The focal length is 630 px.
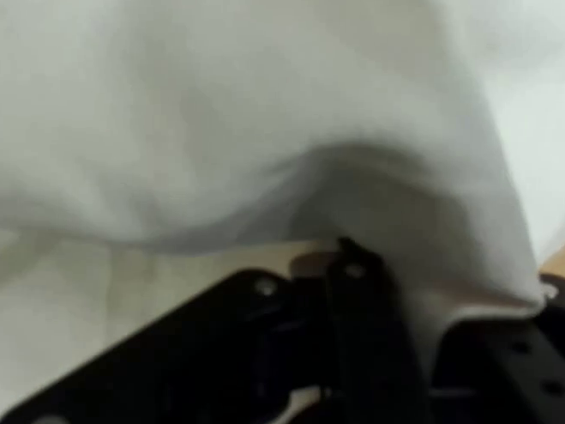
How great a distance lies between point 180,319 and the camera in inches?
4.24

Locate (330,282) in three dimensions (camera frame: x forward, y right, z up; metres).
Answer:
(0.123, 0.009, -0.014)

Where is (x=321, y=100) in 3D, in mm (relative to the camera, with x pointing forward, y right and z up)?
(131, 8, 23)

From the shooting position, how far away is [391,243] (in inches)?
5.62

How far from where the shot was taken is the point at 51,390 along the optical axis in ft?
0.297

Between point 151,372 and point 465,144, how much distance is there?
0.245 ft

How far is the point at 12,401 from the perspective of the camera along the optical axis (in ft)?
0.605

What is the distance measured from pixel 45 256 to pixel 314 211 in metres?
0.077

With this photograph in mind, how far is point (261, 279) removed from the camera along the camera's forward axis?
0.119 metres

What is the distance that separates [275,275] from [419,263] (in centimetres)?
3.1

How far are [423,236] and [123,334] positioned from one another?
4.09 inches

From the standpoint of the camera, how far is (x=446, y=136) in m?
0.126

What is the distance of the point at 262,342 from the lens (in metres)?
0.116

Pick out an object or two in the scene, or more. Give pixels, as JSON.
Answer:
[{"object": "cream-coloured cloth bag", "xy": [87, 81]}]

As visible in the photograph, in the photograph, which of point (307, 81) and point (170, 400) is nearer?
point (170, 400)

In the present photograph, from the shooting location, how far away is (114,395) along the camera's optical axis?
90mm
